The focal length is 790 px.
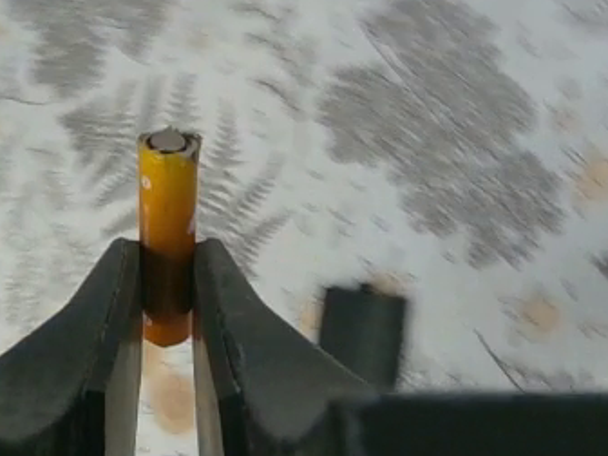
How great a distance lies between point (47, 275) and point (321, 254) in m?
0.161

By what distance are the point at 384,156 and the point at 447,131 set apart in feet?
0.096

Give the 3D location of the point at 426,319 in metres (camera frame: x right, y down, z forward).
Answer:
(0.049, 0.037, 0.343)

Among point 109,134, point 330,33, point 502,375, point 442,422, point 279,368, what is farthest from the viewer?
point 109,134

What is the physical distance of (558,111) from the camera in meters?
0.335

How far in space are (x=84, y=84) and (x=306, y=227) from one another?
165mm

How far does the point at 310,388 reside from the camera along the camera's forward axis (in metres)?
0.080

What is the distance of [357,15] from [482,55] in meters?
0.063

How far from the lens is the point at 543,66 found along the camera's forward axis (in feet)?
1.115

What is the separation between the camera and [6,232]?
17.41 inches

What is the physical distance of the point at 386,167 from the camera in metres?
0.359

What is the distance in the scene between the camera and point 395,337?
1.119ft

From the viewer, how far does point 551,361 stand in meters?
0.323

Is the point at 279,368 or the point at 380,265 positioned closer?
the point at 279,368

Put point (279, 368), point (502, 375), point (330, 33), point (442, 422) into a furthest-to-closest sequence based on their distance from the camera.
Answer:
1. point (330, 33)
2. point (502, 375)
3. point (279, 368)
4. point (442, 422)

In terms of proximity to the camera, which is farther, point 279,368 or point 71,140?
point 71,140

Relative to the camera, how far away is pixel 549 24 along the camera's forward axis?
0.341m

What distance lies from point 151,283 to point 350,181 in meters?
0.238

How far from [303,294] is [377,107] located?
3.60 inches

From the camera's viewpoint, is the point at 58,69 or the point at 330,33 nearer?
the point at 330,33

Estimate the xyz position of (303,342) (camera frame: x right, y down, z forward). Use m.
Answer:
(-0.001, 0.013, 0.094)

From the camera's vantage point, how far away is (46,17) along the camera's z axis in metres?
0.457

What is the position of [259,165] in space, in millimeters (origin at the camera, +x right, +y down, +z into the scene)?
(-23, -31, 384)
